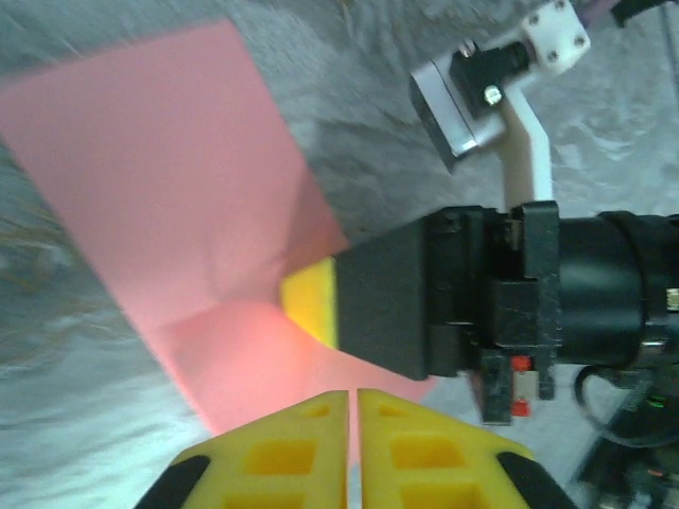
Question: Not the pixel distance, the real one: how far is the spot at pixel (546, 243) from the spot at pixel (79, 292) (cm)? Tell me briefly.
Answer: Straight-line distance, the spot at pixel (546, 243) to the spot at pixel (79, 292): 15.5 cm.

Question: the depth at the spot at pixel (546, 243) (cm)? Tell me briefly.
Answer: The depth of the spot at pixel (546, 243) is 11.9 cm.

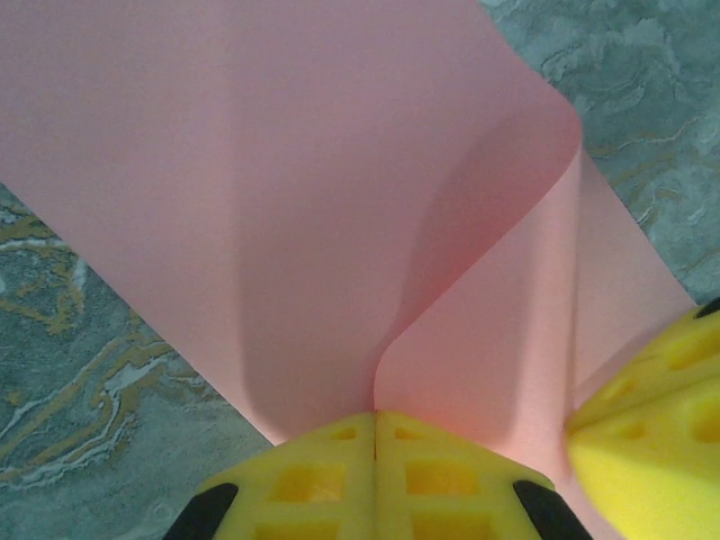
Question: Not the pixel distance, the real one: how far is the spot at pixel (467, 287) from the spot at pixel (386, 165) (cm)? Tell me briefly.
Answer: Straight-line distance, the spot at pixel (467, 287) to the spot at pixel (386, 165): 3.2 cm.

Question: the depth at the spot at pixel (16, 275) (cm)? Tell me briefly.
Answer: The depth of the spot at pixel (16, 275) is 7.8 cm.

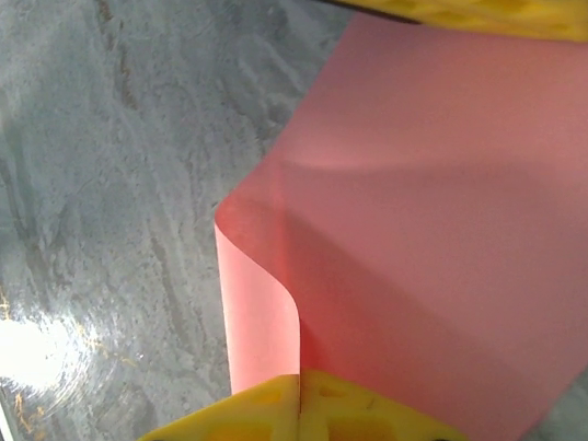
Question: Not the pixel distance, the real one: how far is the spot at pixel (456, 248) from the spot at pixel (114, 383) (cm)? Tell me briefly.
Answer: Straight-line distance, the spot at pixel (456, 248) to the spot at pixel (114, 383): 14.2 cm.

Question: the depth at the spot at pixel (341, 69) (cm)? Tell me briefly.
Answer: The depth of the spot at pixel (341, 69) is 12.7 cm.

